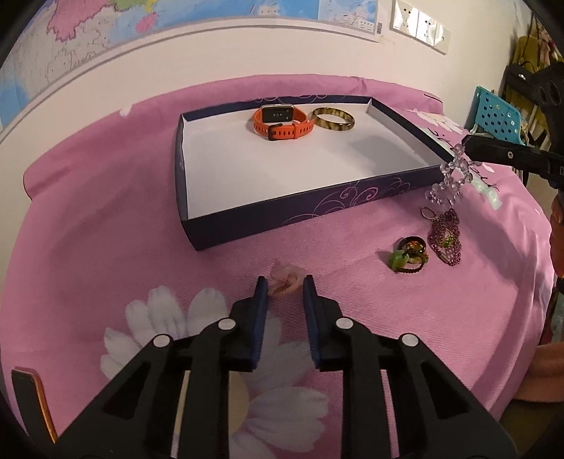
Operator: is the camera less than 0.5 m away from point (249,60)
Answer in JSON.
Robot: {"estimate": true}
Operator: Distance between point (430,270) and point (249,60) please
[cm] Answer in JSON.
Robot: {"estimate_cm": 37.4}
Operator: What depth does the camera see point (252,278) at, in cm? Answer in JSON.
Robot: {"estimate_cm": 13.3}
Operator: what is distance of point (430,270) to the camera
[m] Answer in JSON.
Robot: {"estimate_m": 0.139}
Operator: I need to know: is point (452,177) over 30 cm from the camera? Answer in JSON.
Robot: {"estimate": false}
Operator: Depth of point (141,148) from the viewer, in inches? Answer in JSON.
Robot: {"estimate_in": 9.3}
